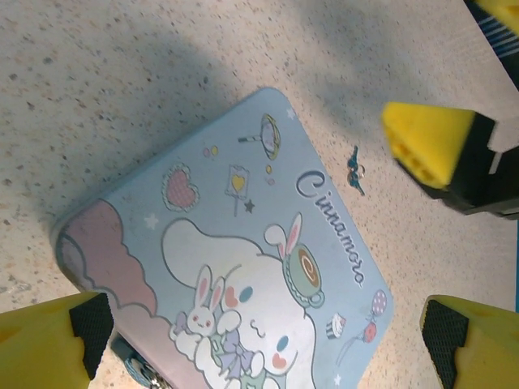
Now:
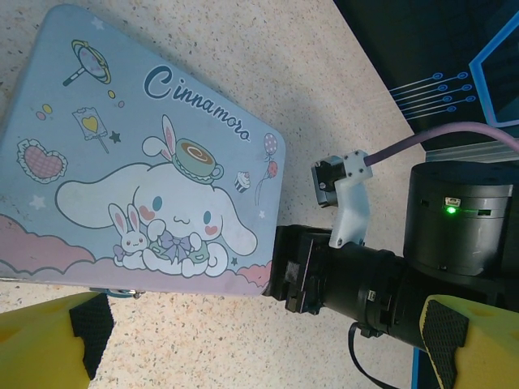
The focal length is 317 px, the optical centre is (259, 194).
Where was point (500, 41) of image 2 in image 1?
out of view
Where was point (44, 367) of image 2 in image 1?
on the gripper
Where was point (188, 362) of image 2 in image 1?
hidden
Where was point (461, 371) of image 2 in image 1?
on the gripper
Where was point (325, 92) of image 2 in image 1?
[411, 26]
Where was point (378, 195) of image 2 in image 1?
hidden
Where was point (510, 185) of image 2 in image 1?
out of view
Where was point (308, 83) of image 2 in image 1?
[394, 15]
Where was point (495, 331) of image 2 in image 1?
on the gripper
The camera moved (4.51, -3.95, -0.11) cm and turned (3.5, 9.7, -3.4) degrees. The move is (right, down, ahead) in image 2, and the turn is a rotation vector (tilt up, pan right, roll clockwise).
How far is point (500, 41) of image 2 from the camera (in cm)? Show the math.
In image 1: out of view, so can't triangulate
Depth by eye ≈ 53.3 cm
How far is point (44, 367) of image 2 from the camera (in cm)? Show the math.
In image 1: it moves with the camera, so can't triangulate
Depth by eye ≈ 6.8 cm
